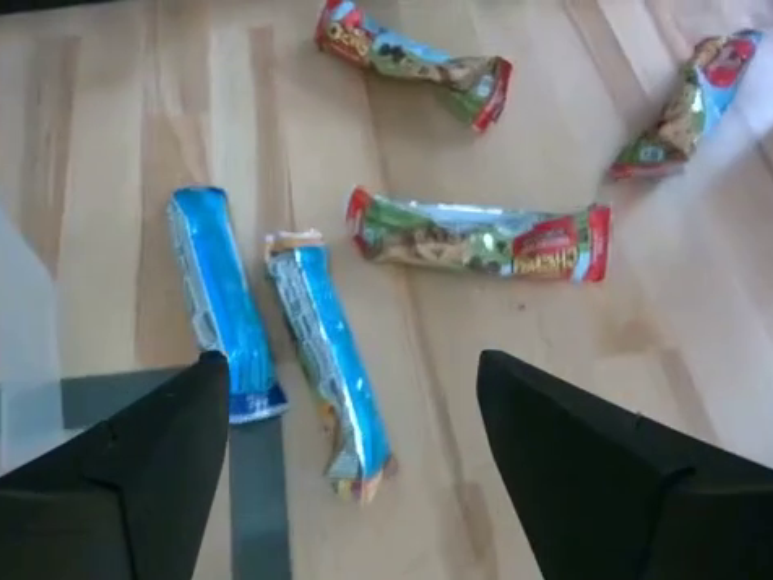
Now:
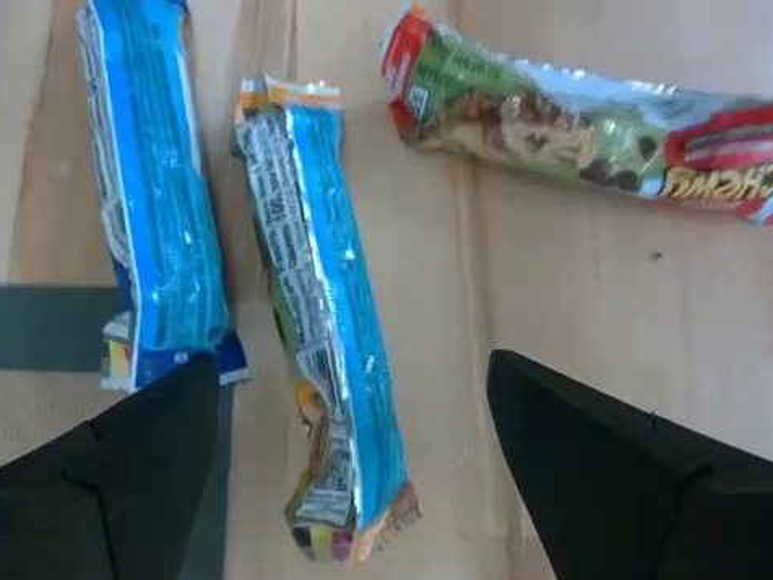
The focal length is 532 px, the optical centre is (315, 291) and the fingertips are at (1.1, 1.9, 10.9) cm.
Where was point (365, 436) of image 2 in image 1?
[362, 424]
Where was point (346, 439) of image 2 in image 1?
[351, 426]
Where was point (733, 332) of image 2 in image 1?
[573, 346]
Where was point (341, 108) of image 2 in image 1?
[325, 244]
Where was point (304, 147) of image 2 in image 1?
[308, 270]
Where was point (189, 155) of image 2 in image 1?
[240, 283]
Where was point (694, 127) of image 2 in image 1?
[525, 233]
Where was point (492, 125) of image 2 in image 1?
[412, 246]
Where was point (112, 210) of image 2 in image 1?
[200, 318]
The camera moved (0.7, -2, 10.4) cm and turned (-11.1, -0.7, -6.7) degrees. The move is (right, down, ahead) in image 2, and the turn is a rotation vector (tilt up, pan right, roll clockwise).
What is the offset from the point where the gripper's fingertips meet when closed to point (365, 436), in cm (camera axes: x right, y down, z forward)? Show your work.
In image 1: (362, 424)
Lens distortion: small
Corrected for the turn = (362, 424) rotated by (11.1, 0.7, 6.7) degrees = (358, 323)
Disparity in y = 323 - 436 = -113 px
Pixels from centre = 323 - 291 = 32 px
Depth = (focal length × move down - pixels from centre × move ahead) / disparity = (532 × (-2) - 32 × 10.4) / (-113) = (-1064 - 332.8) / (-113) = -1396.8 / (-113) = 12.4 cm
Right of the camera = (x - centre x) × depth / focal length = (365 - 315) × 12.4 / 532 = 1.2 cm
Down from the camera = (y - centre y) × depth / focal length = (436 - 291) × 12.4 / 532 = 3.4 cm
From the fingertips = (right, down, depth) - fingertips = (1.2, 3.4, 12.4) - (1.1, 1.9, 10.9) = (0.1, 1.5, 1.5) cm
If I closed now, would that point be between the fingertips? no
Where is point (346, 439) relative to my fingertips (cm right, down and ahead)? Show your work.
In image 1: (351, 426)
Lens distortion: small
Corrected for the turn = (351, 426) rotated by (11.1, 0.7, 6.7) degrees = (347, 324)
Disparity in y = 324 - 439 = -115 px
Pixels from centre = 324 - 291 = 33 px
Depth = (focal length × move down - pixels from centre × move ahead) / disparity = (532 × (-2) - 33 × 10.4) / (-115) = (-1064 - 343.2) / (-115) = -1407.2 / (-115) = 12.2 cm
Right of the camera = (x - centre x) × depth / focal length = (346 - 315) × 12.2 / 532 = 0.7 cm
Down from the camera = (y - centre y) × depth / focal length = (439 - 291) × 12.2 / 532 = 3.4 cm
From the fingertips = (right, down, depth) - fingertips = (0.7, 3.4, 12.2) - (1.1, 1.9, 10.9) = (-0.4, 1.5, 1.3) cm
If I closed now, would that point be between the fingertips? no
